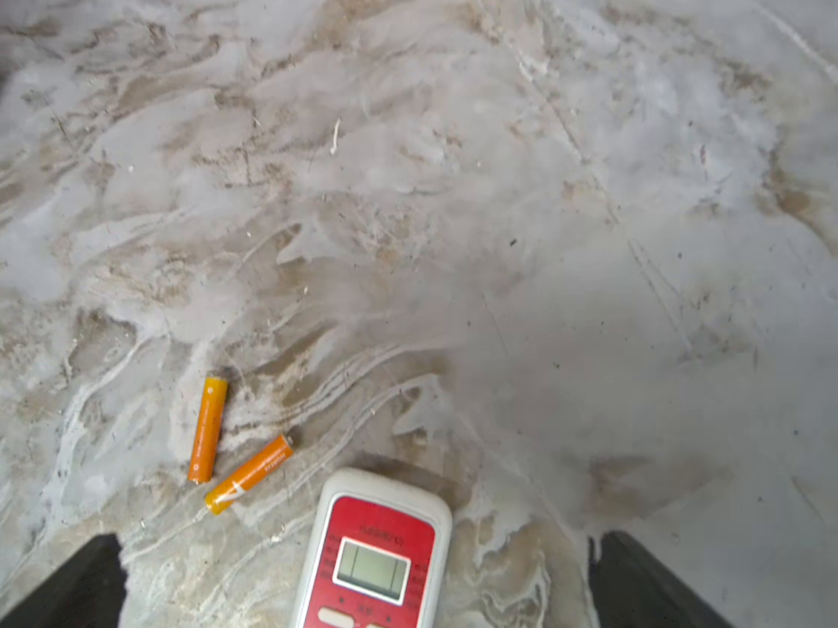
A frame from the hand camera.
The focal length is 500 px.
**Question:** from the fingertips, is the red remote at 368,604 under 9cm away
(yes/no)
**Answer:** No.

